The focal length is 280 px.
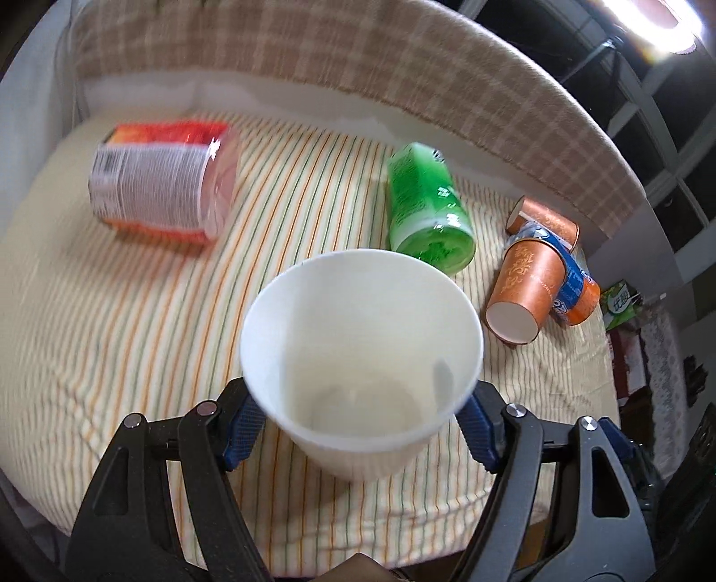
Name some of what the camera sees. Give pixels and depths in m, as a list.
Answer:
- green tea bottle [425,215]: 0.183 m
- white cup [362,358]: 0.134 m
- red-labelled plastic jar [164,175]: 0.116 m

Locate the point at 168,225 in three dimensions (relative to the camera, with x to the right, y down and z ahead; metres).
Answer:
(-0.115, -0.035, 0.134)

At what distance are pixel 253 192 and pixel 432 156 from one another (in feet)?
0.538

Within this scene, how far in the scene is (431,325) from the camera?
0.346 ft

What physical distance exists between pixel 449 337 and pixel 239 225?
0.174m

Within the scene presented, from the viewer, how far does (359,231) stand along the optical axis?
0.232 meters

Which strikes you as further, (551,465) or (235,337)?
(551,465)

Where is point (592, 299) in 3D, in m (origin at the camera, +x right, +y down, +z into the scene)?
(0.263, 0.017, 0.228)

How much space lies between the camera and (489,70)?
0.196 metres

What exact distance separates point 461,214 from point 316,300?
5.32 inches

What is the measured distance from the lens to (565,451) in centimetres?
5.5

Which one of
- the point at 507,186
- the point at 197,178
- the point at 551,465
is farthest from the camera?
the point at 507,186

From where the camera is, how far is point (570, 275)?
23.2 cm

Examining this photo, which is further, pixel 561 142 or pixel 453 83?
pixel 561 142

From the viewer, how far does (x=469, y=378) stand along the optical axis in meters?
0.076

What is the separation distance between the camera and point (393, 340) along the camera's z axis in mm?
122

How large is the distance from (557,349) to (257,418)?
31.8 centimetres

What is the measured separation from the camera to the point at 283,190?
227 millimetres
